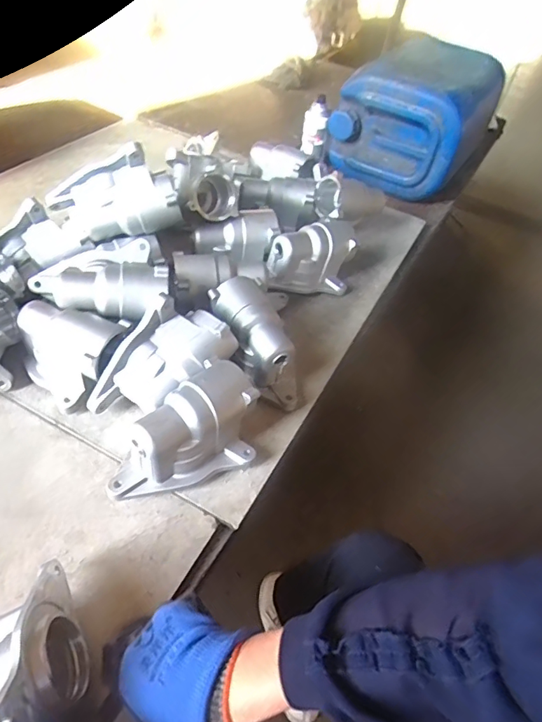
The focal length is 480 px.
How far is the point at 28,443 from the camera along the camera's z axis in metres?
0.57

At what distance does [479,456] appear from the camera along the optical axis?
1091mm

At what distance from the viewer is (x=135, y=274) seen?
62.5cm

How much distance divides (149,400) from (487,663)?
42.5 centimetres

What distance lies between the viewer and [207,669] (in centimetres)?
34.6

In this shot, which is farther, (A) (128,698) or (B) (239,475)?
(B) (239,475)

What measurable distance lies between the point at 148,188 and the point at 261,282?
203mm

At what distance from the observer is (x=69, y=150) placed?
108.8cm

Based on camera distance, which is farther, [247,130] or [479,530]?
[247,130]

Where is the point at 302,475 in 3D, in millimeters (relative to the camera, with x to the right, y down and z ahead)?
(71, 257, 1093)

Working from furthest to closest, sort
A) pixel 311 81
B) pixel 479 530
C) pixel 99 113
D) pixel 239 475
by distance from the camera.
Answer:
pixel 311 81, pixel 99 113, pixel 479 530, pixel 239 475

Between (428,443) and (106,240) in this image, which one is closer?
(106,240)

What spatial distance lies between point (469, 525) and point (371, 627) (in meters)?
0.84

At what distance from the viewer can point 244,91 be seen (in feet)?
4.33

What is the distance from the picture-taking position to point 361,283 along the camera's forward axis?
0.85 meters

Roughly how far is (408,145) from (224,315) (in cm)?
63.8

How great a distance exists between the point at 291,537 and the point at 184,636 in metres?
0.67

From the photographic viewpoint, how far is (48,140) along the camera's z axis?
112.2 centimetres

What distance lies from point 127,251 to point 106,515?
1.130 ft

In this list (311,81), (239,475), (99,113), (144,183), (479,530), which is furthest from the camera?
(311,81)

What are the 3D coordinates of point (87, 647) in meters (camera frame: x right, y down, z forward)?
(-0.163, 0.254, 0.429)

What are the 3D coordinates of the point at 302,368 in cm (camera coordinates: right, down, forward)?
(4.6, 1.1, 70.3)

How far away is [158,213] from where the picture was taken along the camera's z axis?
0.68 meters
